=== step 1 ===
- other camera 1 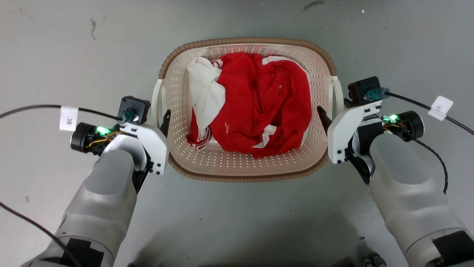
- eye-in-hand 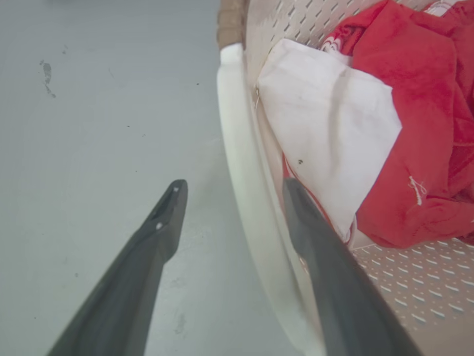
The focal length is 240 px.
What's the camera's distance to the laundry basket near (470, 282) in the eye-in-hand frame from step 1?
roughly 16.6 cm
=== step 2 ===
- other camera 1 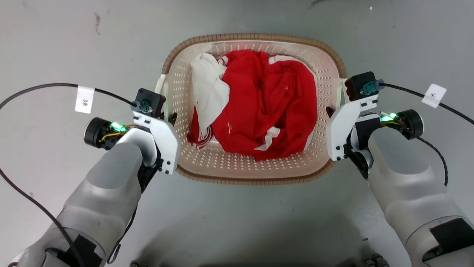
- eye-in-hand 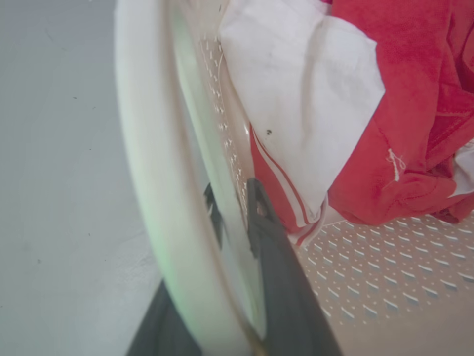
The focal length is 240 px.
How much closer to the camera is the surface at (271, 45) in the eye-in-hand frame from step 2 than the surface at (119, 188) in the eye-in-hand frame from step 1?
10.5 cm
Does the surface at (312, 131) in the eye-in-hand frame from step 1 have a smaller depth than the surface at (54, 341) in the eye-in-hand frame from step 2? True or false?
true
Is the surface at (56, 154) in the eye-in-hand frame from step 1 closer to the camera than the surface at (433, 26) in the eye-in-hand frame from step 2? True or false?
false
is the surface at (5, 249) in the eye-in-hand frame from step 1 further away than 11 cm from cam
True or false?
true
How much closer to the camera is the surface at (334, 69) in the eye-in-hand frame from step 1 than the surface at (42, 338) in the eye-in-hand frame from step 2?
6.5 cm
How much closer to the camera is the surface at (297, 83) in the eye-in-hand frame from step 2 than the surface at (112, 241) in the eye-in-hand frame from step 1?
10.1 cm
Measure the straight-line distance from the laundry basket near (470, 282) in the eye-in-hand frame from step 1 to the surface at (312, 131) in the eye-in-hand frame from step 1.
roughly 16.1 cm
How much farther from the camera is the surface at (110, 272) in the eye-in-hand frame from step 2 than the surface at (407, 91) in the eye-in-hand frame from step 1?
6.7 cm
